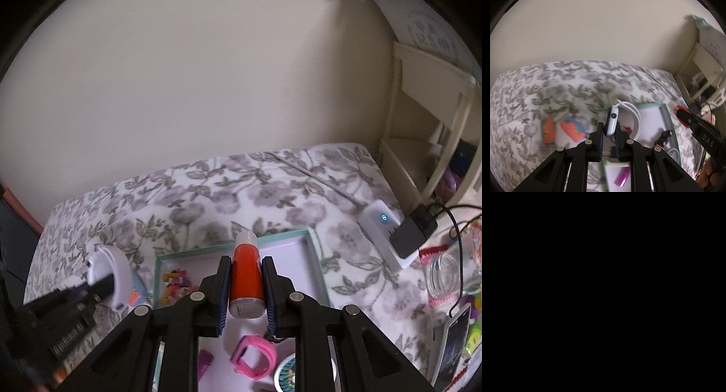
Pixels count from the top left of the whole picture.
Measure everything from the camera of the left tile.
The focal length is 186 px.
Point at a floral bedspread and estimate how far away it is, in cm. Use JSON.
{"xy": [211, 193], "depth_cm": 35.7}
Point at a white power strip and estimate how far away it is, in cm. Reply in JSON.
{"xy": [384, 229], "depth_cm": 21.4}
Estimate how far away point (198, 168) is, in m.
0.411
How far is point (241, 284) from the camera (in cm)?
9.6
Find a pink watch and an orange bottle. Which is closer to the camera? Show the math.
Pink watch: at (255, 355), depth ≈ 18.1 cm
Orange bottle: at (247, 276), depth ≈ 10.0 cm
Comparison: 10.0 < 18.1
Closer to the camera: orange bottle
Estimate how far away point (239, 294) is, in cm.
9.0
